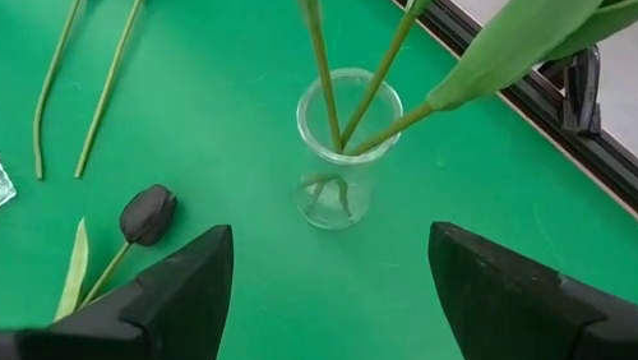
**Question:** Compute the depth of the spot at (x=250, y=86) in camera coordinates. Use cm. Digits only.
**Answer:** 35.2

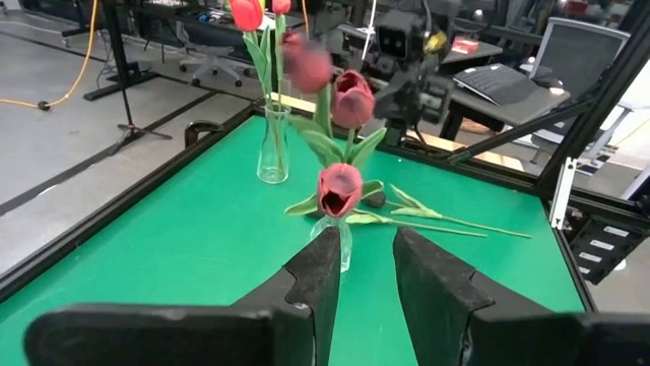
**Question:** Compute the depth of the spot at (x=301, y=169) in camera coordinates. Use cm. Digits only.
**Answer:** 70.0

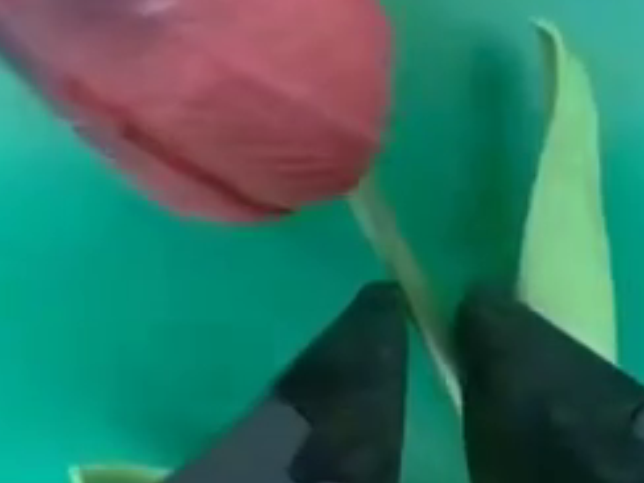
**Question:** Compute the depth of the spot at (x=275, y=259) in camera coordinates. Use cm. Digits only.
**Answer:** 11.7

